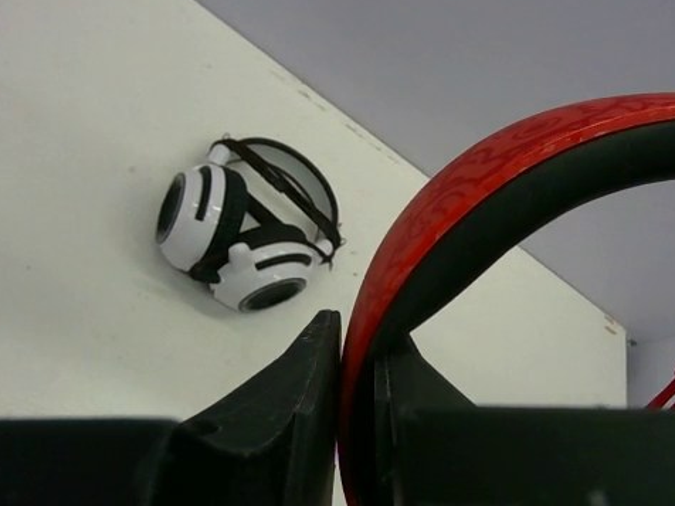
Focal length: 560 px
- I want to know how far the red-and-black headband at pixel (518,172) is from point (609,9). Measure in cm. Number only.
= 52.1
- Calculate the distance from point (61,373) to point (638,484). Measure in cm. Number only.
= 48.6
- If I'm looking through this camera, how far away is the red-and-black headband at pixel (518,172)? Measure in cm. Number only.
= 10.2
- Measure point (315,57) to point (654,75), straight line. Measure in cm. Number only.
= 37.8
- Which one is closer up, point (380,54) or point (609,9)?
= point (609,9)
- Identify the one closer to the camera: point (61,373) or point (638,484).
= point (638,484)
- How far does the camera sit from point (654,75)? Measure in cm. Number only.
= 55.3
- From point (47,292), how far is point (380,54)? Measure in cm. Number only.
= 42.6
